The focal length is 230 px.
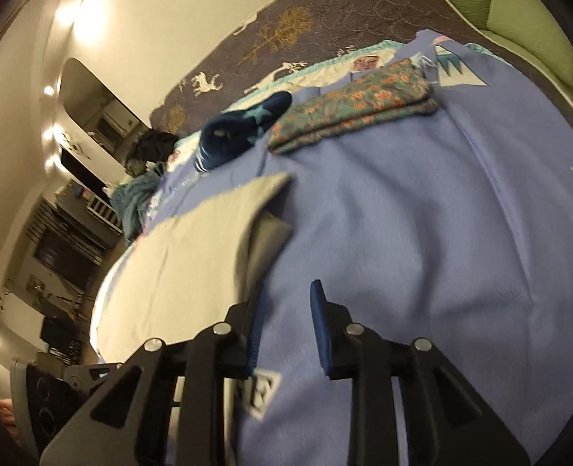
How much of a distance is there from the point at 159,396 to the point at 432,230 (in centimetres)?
16.7

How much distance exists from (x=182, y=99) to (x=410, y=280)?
157.5 cm

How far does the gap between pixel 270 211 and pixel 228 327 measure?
16.0 centimetres

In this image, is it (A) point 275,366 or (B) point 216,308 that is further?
(B) point 216,308

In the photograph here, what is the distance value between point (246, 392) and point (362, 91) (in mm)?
333

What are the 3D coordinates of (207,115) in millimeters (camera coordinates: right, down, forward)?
(-441, -655, 1095)

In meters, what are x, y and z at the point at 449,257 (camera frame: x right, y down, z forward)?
(0.101, 0.016, 0.114)

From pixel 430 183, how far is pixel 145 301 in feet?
1.28

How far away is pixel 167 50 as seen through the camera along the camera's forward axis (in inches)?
39.34

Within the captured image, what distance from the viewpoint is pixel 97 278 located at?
3223 mm

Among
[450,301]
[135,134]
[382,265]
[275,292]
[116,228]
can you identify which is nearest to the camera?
[450,301]

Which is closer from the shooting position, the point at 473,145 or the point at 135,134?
the point at 473,145

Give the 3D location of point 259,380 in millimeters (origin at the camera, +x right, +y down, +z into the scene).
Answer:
(-18, 103, 133)

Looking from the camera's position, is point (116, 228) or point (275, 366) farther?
point (116, 228)

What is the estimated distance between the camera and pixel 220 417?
0.04 m

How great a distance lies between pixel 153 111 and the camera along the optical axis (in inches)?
52.57

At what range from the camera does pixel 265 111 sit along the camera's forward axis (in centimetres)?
40.0

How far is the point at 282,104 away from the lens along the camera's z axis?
0.41m

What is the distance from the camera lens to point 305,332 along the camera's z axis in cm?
13.7

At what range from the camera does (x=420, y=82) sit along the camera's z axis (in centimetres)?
18.9

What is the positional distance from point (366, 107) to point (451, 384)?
10.16 inches

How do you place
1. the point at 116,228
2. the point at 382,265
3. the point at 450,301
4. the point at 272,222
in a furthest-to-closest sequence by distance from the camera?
the point at 116,228
the point at 272,222
the point at 382,265
the point at 450,301

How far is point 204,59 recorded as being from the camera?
1.00 metres
